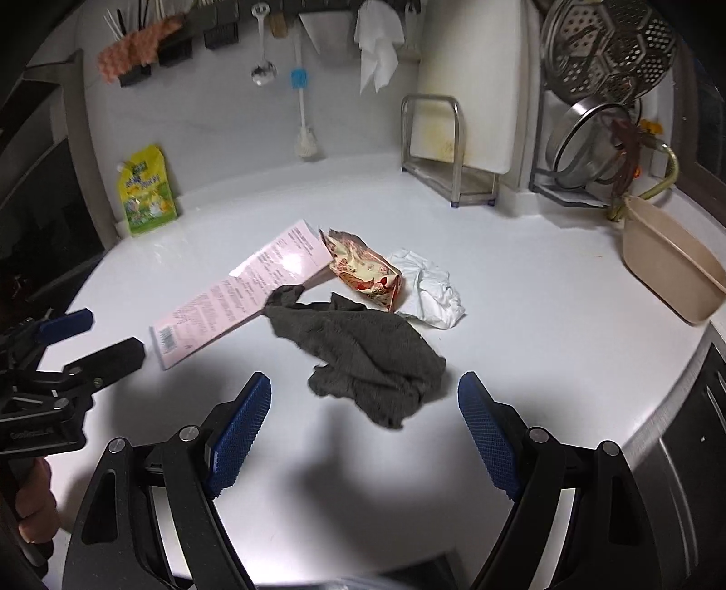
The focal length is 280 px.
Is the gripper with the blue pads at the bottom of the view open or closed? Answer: It is open, with its two jaws spread well apart.
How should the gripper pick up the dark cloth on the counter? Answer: Pinch a raised fold of the fabric and lift it slowly so nothing beside it gets dragged along.
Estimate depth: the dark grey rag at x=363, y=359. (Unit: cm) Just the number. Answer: 14.8
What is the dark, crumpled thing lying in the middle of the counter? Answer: A dark grey cloth
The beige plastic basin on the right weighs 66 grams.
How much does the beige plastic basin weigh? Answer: The beige plastic basin weighs 66 grams.
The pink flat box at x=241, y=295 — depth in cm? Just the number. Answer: 23.3
